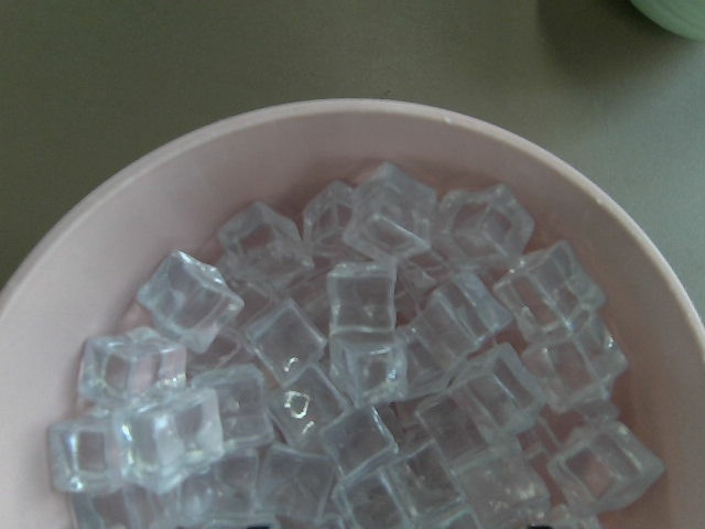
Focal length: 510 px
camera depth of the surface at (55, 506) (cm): 15.4
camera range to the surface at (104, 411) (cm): 15.8
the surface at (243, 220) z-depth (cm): 16.5
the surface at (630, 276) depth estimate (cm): 14.5
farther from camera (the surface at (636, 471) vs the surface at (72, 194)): surface at (72, 194)
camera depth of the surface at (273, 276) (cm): 17.2
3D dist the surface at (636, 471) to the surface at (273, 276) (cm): 12.9
